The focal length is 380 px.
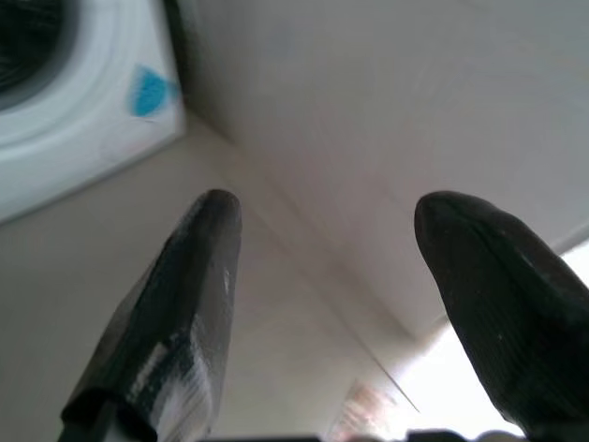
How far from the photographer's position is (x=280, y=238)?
86.5cm

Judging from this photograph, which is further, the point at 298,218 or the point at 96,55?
the point at 298,218

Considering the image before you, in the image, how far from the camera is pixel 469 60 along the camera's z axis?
34.7 cm

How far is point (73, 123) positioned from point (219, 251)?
775 mm

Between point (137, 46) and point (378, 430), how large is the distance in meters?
0.810

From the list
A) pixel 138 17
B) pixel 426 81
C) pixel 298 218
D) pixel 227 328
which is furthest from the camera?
pixel 298 218

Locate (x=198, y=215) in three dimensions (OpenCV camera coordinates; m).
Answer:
(-0.020, -0.001, 0.081)

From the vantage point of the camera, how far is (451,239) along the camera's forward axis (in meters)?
0.083

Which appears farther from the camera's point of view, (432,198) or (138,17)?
(138,17)

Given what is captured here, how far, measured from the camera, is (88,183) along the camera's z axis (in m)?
0.861

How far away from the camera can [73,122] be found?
0.711 m

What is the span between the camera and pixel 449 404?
27.76 inches

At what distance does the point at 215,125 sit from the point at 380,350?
2.199 feet

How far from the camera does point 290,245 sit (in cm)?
85.9

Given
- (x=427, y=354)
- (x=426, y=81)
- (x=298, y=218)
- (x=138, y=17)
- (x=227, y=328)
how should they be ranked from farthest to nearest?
(x=298, y=218)
(x=427, y=354)
(x=138, y=17)
(x=426, y=81)
(x=227, y=328)

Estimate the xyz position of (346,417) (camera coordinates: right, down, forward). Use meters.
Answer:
(0.093, 0.352, 0.687)

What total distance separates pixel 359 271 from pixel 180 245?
0.761 meters

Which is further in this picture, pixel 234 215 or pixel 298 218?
pixel 298 218

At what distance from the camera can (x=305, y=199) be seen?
0.831 m

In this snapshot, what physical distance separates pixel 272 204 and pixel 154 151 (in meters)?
0.306

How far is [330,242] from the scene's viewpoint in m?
0.845

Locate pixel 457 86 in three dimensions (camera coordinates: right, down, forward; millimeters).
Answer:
(160, -132, 371)

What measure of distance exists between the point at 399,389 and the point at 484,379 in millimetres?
722
